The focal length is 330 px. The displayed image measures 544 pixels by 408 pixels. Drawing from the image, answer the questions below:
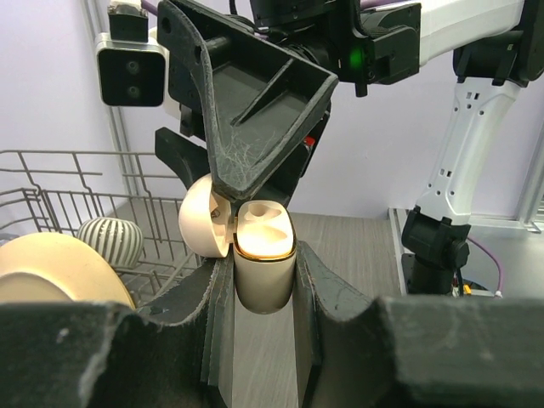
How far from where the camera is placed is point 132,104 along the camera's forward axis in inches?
9.15

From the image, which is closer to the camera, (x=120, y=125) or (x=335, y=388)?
(x=335, y=388)

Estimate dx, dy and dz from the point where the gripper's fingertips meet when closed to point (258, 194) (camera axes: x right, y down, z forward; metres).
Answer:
(-0.005, -0.025, 0.050)

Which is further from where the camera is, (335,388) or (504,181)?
(504,181)

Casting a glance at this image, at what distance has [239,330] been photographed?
1.632 feet

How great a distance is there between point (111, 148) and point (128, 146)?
5.0 cm

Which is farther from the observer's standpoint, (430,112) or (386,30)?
(430,112)

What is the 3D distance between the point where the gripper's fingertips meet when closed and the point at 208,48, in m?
0.10

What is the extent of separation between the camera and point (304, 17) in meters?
0.23

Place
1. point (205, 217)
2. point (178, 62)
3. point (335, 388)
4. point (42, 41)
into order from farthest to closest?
1. point (42, 41)
2. point (178, 62)
3. point (205, 217)
4. point (335, 388)

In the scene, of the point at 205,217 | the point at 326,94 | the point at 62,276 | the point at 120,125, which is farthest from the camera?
the point at 120,125

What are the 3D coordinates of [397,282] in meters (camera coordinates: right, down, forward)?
(0.218, 0.135, 0.582)

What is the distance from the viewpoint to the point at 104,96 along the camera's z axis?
0.727 feet

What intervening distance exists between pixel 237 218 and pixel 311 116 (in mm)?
58

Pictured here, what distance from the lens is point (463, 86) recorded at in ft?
1.41

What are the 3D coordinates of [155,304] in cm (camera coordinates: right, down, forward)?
(-2.7, 2.3, 7.6)

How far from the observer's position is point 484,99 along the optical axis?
413 millimetres

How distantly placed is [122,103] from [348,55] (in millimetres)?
174

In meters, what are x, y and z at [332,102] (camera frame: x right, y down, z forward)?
(0.135, -0.234, 0.753)

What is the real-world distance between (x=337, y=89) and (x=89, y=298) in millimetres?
635

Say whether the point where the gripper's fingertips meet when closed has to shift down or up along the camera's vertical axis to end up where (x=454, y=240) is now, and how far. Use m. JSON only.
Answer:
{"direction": "down", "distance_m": 0.032}

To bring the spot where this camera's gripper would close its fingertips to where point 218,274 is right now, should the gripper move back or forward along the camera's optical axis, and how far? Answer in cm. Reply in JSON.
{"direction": "back", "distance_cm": 4.9}

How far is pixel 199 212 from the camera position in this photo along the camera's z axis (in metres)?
0.11

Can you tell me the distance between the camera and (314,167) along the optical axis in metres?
0.83

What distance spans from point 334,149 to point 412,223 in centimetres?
34.7

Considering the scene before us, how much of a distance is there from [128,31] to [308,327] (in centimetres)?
21.7

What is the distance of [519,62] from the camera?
0.39 metres
